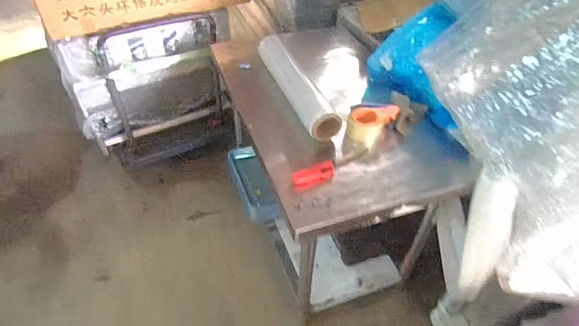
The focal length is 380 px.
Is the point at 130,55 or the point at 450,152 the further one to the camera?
the point at 130,55

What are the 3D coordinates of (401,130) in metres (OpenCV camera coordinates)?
(0.352, -0.100, 1.202)

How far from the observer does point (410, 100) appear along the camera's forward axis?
1.268m

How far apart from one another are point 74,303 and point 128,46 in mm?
1110

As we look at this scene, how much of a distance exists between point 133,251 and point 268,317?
2.416ft

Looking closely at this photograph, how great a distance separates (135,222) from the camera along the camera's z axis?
1.882 m

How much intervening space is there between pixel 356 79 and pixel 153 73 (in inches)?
36.27

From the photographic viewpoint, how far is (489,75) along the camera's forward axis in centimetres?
84.5

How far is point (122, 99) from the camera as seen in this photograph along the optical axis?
175.6cm

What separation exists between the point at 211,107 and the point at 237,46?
382 mm

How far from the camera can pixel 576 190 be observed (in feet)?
2.041

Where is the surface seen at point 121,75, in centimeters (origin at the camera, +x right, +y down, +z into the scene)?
(-73.9, -37.8, 170.0)

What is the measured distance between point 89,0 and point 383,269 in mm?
1540

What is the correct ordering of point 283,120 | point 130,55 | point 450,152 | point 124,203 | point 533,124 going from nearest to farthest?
1. point 533,124
2. point 450,152
3. point 283,120
4. point 130,55
5. point 124,203

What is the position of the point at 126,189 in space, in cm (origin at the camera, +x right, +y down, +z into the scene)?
(-85.9, 14.3, 198.6)

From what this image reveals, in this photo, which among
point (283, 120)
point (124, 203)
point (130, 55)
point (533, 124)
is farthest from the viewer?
point (124, 203)

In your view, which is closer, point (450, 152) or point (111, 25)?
point (450, 152)

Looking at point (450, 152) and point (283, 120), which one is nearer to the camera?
point (450, 152)

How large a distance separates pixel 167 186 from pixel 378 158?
128.6cm

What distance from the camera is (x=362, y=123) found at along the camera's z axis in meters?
1.182

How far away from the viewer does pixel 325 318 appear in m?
1.498

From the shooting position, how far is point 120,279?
164.2 centimetres

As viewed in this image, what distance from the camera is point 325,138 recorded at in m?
1.137
